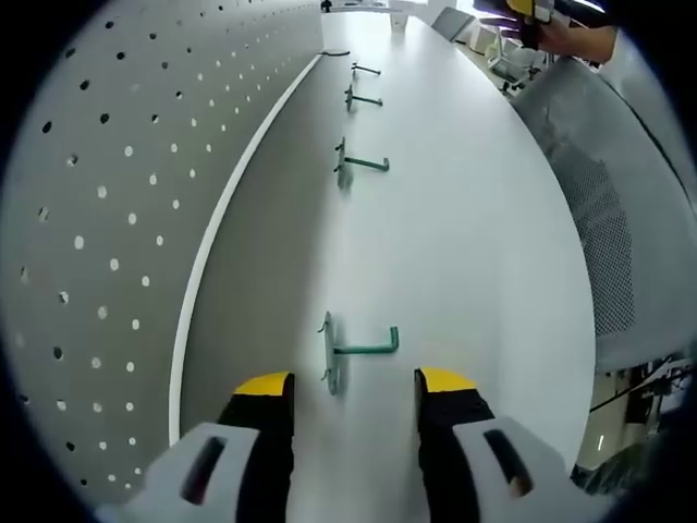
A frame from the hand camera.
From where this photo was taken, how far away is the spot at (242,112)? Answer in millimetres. 158 mm
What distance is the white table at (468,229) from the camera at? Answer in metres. 0.157 m
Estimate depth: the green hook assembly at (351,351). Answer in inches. 5.0 in
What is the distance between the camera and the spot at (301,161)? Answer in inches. 7.2 in
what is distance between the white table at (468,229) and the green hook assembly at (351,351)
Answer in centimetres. 12.1 cm
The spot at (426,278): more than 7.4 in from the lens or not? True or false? false
